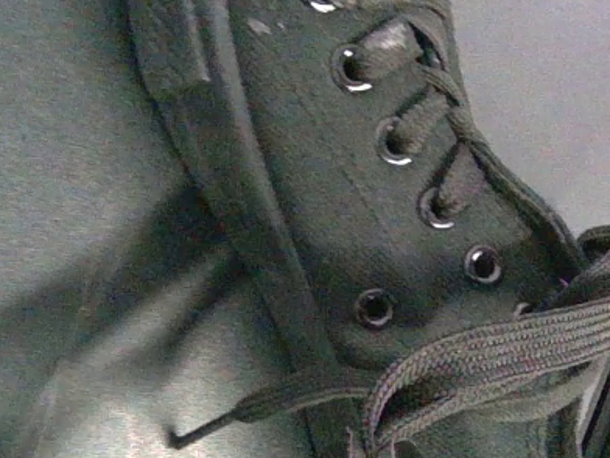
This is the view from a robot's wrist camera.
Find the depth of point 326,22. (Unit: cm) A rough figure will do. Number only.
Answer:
12
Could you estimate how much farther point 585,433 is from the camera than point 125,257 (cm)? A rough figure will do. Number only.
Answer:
14
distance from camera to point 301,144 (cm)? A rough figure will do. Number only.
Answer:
12
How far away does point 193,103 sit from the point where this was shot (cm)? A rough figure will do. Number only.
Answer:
13
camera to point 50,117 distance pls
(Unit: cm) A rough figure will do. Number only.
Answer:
13
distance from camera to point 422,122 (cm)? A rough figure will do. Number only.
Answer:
12
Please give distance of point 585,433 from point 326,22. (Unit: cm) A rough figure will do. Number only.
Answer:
24
